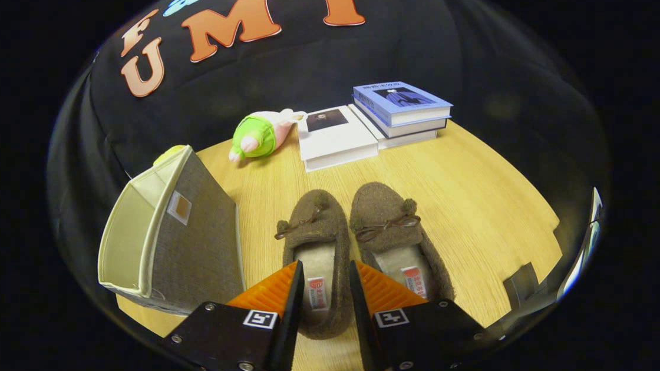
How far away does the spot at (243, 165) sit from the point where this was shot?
Approximately 468 mm
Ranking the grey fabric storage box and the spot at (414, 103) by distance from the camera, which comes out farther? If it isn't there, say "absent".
The spot at (414, 103)
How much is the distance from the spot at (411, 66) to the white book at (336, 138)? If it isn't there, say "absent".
Approximately 573 mm
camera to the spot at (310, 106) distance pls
Approximately 685 mm
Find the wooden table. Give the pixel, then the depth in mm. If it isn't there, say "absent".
(475, 199), 250 mm
